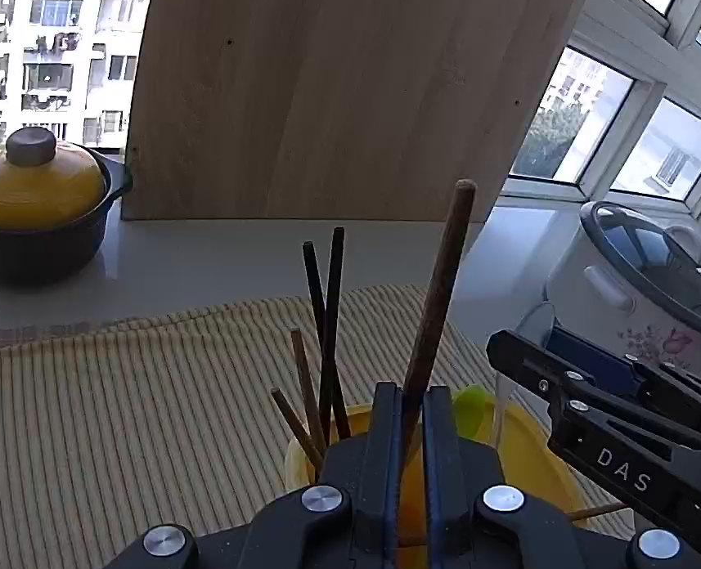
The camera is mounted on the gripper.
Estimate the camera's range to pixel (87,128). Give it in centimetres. roughly 53.5 centimetres
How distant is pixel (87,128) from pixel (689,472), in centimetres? roughly 64.3 centimetres
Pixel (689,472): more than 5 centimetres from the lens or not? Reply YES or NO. YES
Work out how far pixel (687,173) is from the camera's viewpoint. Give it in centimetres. roughly 132.8 centimetres
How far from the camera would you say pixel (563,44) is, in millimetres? roughly 624 millimetres
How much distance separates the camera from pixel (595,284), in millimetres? roughly 497 millimetres
